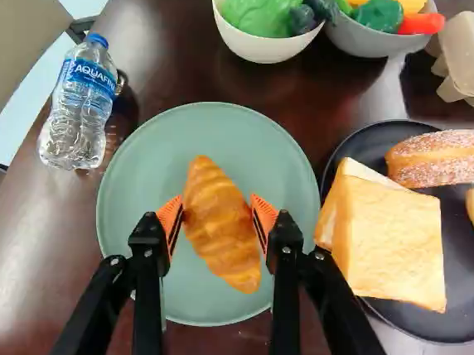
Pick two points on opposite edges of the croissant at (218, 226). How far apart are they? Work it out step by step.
Physical size ~ 13.0 cm
Edge pixels: (203, 156), (231, 286)
Size in pixels = sqrt((231 - 203)**2 + (286 - 156)**2) = 133 px
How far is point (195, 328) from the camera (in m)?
0.203
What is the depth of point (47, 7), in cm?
50.6
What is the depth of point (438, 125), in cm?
28.2
